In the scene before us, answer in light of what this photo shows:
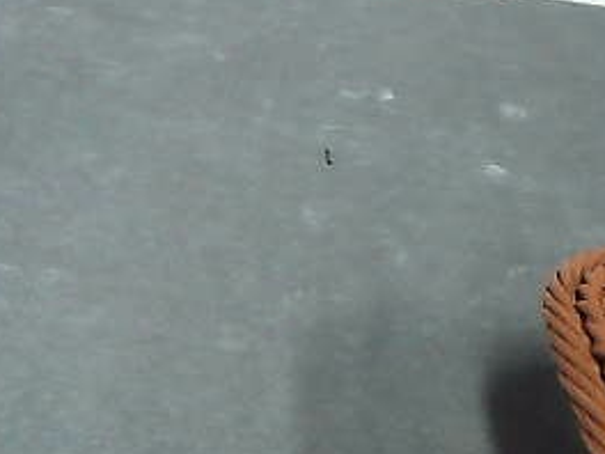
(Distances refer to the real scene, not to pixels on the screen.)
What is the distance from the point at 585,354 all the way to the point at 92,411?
146 mm

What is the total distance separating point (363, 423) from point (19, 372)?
0.364 feet

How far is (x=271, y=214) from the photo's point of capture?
43.7 centimetres

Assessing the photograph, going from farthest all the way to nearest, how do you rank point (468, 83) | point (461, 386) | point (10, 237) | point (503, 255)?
1. point (468, 83)
2. point (503, 255)
3. point (10, 237)
4. point (461, 386)

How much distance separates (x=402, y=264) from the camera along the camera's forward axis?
418 mm

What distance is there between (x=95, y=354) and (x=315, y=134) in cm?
20.5

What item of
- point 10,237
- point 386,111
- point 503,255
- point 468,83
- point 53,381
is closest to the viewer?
point 53,381

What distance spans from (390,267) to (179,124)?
140 mm

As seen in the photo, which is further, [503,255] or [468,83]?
[468,83]

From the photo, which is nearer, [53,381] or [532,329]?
[53,381]

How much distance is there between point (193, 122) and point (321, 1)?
0.732 feet

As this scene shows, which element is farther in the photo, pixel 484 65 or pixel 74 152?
pixel 484 65

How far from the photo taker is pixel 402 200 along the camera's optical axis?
0.47m

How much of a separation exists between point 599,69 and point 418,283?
0.979ft

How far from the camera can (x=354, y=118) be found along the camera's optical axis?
53.2 cm

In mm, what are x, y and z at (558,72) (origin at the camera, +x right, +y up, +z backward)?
(149, 90, -635)

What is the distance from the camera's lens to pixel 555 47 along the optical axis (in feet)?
2.21

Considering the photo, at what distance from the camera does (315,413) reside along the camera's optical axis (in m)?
0.33

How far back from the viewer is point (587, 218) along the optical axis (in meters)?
0.47

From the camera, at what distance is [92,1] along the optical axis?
632mm

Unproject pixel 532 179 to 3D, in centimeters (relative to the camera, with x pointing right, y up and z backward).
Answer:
(10.7, 2.1, -50.0)

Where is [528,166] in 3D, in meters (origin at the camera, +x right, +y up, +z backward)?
(0.107, 0.028, -0.512)

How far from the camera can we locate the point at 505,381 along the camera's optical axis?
14.24 inches
